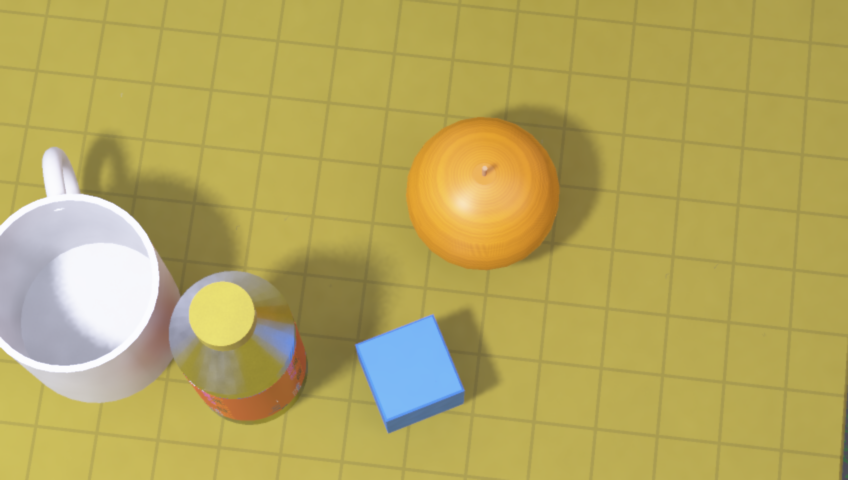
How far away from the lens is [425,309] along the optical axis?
3.276 feet

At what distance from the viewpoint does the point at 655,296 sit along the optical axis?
1.00 m

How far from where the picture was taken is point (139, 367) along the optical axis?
0.95m

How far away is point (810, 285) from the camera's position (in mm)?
1000

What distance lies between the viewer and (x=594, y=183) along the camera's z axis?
101.5 cm

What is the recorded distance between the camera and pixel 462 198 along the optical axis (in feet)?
3.08

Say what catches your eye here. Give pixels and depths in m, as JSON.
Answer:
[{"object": "mug", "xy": [83, 293], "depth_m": 0.998}]

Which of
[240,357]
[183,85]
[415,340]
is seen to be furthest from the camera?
[183,85]

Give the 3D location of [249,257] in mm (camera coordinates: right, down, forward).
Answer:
(-94, 9, 1006)

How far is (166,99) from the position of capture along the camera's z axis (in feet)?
3.38

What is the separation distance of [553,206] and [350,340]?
0.430ft

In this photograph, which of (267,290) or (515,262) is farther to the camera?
(515,262)

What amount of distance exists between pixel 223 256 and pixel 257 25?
132mm

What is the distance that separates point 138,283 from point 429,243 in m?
0.16

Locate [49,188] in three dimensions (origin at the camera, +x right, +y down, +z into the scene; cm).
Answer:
(-18.6, -2.6, 93.4)

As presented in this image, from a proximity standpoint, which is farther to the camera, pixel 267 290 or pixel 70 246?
pixel 70 246

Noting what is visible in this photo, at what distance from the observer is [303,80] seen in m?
1.03

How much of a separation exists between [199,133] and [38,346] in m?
0.14
